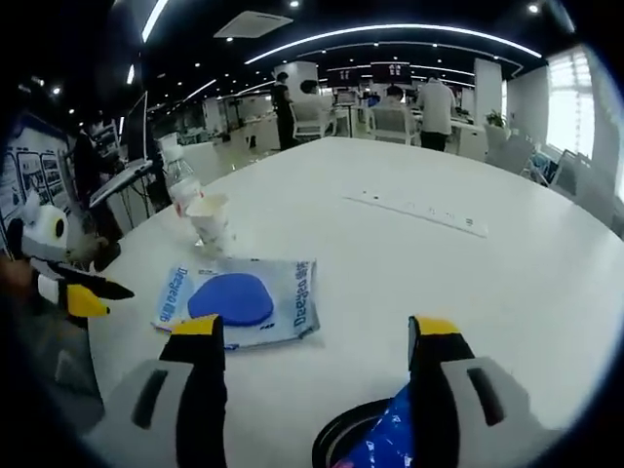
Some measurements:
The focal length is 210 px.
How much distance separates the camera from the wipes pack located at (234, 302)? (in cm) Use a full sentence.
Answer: The camera is separated from the wipes pack located at (234, 302) by 21.6cm.
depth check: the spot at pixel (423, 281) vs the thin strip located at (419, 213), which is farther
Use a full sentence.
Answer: Comparing how far the spot at pixel (423, 281) and the thin strip located at (419, 213) are from the camera, the farther is the thin strip located at (419, 213).
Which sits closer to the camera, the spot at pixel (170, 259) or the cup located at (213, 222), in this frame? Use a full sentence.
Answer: The nearer to the camera, of the spot at pixel (170, 259) and the cup located at (213, 222), is the cup located at (213, 222).
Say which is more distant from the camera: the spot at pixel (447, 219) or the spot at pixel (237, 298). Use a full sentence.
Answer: Comparing the spot at pixel (447, 219) with the spot at pixel (237, 298), the object at greater depth is the spot at pixel (447, 219).
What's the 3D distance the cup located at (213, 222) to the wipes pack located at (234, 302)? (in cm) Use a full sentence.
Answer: A straight line from the cup located at (213, 222) to the wipes pack located at (234, 302) would be 11.2cm long.
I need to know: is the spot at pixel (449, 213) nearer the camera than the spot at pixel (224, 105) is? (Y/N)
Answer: Y
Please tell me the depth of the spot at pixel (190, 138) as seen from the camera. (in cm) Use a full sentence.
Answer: From the lens, the spot at pixel (190, 138) is about 496.5cm away.
